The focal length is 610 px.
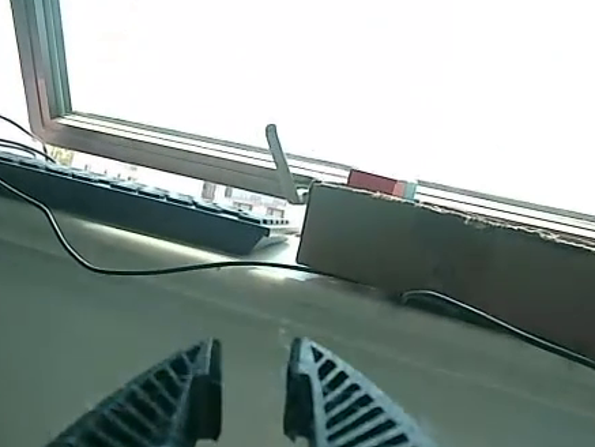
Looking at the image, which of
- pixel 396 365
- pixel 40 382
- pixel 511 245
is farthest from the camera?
pixel 40 382

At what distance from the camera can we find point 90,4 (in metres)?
0.75

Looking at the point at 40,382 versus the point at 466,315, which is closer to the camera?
the point at 466,315

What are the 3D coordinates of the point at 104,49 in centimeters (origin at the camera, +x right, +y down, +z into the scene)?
(-24.4, -21.9, 76.9)

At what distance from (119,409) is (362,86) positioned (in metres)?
0.62

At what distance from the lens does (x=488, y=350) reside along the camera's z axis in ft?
1.01

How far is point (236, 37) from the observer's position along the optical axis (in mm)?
706

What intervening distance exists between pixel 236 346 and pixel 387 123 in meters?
0.40

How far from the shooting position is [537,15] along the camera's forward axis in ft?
1.96

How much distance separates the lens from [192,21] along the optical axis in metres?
0.71

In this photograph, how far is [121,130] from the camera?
797 mm

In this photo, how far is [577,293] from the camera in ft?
0.96

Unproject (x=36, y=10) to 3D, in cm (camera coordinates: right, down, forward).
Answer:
(-31.2, -25.4, 72.4)

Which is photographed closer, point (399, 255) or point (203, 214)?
point (399, 255)

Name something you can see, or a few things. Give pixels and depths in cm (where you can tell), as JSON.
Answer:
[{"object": "bright window", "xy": [356, 34]}, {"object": "brown cardboard box", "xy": [478, 271], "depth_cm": 30.9}, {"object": "thin black cable", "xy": [78, 256]}, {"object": "dark keyboard", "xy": [125, 198], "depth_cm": 37.1}]

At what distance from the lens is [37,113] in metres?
0.80

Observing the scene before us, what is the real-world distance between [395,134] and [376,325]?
0.41 m

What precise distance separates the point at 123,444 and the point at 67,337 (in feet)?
1.13
